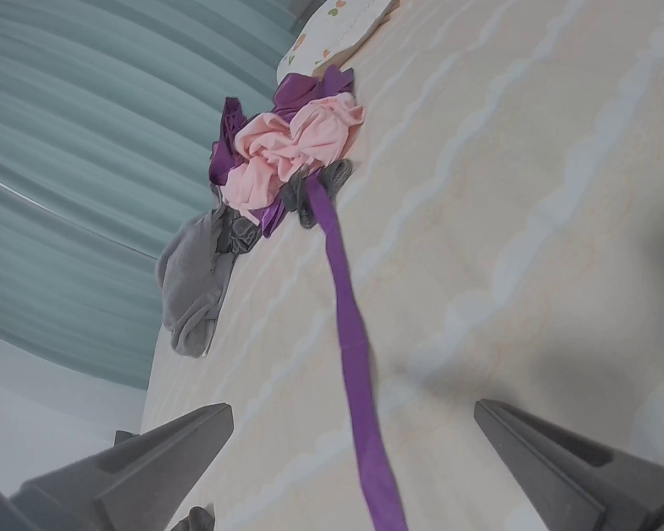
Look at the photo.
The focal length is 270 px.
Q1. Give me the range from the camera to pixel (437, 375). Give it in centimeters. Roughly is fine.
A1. 10 cm.

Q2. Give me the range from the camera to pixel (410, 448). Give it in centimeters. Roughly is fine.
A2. 10 cm.

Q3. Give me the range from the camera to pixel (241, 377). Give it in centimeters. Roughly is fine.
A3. 26 cm.

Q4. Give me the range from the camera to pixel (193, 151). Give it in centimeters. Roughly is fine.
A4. 131 cm.

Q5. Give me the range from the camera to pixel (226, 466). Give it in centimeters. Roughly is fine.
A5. 22 cm.

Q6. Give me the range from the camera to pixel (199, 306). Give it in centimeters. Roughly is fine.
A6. 41 cm.

